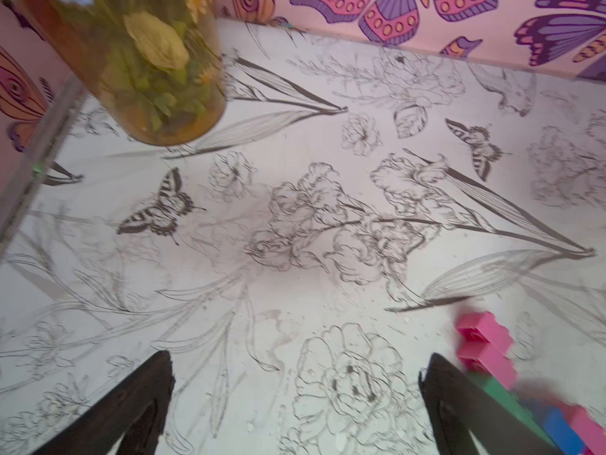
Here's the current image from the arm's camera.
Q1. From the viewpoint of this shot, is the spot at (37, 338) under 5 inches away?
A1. No.

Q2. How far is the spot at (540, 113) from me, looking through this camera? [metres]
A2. Approx. 0.38 metres.

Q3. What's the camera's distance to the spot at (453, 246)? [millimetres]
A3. Approx. 297 millimetres.

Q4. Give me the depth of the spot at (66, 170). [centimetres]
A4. Approx. 28 centimetres.

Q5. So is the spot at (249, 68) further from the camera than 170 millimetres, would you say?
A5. Yes.

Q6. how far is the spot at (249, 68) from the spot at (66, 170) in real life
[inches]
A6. Approx. 10 inches.

